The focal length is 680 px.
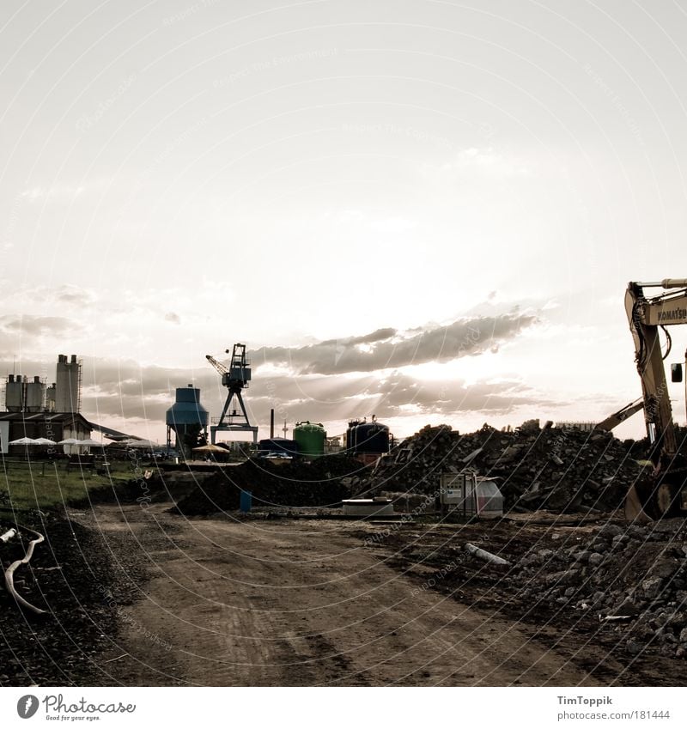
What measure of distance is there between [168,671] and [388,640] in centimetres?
363

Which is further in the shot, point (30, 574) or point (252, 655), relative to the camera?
point (30, 574)

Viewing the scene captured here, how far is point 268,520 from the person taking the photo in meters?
31.6

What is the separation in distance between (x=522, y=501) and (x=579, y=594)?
20.7 metres

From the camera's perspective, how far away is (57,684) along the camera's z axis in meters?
9.15

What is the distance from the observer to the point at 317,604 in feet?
45.5

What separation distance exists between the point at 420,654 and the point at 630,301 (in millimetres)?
15191

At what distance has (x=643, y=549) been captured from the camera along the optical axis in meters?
15.4

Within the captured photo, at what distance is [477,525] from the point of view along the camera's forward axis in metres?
28.1

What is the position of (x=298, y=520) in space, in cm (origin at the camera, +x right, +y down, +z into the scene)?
(-210, 727, 3159)

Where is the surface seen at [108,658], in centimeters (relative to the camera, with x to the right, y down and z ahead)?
(-352, 440, 1017)

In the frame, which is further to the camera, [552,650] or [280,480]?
[280,480]

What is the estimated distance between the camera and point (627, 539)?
54.4 ft

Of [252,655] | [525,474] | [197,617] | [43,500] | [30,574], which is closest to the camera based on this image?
[252,655]

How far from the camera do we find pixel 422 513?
3238 cm

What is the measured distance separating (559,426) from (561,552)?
85.9 ft

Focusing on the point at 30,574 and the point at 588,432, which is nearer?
the point at 30,574

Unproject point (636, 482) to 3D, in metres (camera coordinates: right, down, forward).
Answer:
(9.08, 3.64, 21.03)

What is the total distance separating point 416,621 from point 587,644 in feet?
9.83

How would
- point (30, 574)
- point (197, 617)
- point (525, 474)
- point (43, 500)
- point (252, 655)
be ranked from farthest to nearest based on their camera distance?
point (525, 474)
point (43, 500)
point (30, 574)
point (197, 617)
point (252, 655)

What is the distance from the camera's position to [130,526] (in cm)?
2769

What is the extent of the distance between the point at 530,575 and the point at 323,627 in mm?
6945

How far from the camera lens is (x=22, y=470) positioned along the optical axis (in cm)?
3928
